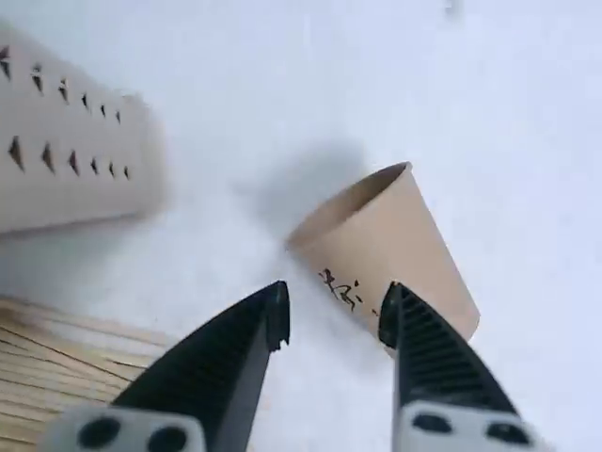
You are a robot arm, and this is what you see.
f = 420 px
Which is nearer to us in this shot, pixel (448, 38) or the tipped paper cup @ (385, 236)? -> The tipped paper cup @ (385, 236), I think.
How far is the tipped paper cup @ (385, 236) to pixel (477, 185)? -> approx 10.5 centimetres
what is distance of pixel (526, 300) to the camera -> 26.3 centimetres.
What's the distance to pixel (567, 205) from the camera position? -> Pixel (567, 205) sits about 26.0 centimetres away.
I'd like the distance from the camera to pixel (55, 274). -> Around 25.9 centimetres.
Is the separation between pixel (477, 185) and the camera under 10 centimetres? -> No
